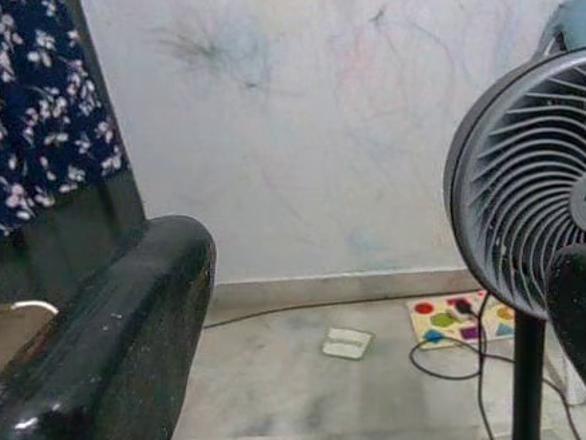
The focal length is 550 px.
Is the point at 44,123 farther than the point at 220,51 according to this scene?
No

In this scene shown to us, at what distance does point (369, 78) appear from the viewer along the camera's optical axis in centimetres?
122.7

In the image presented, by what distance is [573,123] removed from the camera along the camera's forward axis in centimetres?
44.7

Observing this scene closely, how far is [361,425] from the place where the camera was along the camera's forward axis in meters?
1.083

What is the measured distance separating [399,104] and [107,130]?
0.626 metres

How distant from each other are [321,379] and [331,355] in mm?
76

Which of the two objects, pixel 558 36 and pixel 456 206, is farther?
pixel 558 36

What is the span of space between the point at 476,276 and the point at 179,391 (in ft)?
1.487

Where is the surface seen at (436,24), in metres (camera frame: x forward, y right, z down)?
(1.164, 0.313, -0.425)

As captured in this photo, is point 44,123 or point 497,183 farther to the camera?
point 44,123

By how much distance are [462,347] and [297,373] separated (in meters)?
0.384

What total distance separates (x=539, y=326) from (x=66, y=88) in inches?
35.03

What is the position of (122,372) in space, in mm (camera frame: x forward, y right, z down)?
(64, -19, 17)

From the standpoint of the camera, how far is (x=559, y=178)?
46.2 centimetres

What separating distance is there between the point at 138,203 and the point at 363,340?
0.649 metres

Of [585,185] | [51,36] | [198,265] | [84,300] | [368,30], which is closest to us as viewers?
[84,300]

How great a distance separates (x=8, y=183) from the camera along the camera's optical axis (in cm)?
90.6

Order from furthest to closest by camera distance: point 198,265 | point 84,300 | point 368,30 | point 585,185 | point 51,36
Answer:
point 368,30 → point 51,36 → point 585,185 → point 198,265 → point 84,300

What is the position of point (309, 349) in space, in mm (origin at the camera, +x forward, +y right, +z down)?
(1302, 41, 311)

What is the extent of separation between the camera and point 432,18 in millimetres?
1159

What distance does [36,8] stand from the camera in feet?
3.202

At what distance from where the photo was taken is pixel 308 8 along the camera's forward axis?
1.183 metres

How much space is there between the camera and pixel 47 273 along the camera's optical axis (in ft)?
3.473
